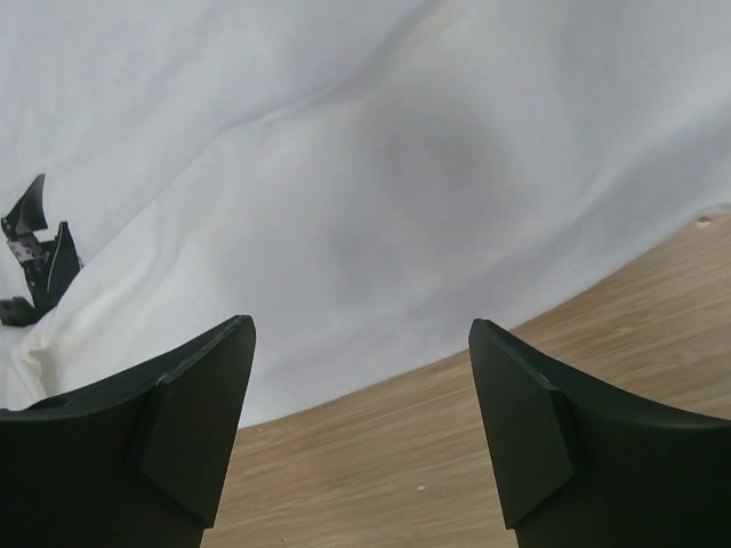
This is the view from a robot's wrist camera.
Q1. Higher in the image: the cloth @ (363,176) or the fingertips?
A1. the cloth @ (363,176)

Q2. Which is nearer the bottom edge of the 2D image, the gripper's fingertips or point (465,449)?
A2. point (465,449)

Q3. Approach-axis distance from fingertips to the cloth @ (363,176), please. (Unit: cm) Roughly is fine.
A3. 9 cm

